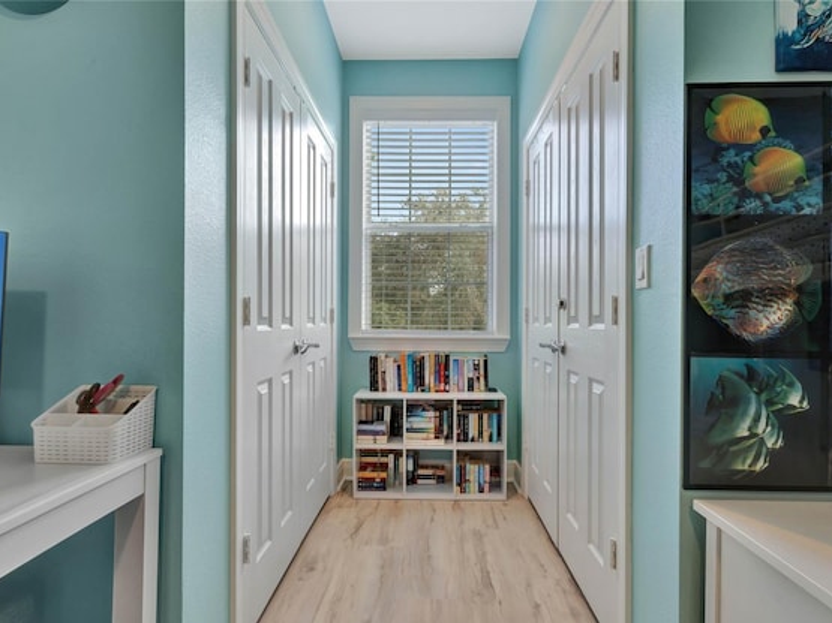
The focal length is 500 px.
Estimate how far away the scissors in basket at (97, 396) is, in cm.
108.4
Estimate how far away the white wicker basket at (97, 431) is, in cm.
102.6
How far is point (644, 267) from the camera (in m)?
1.34
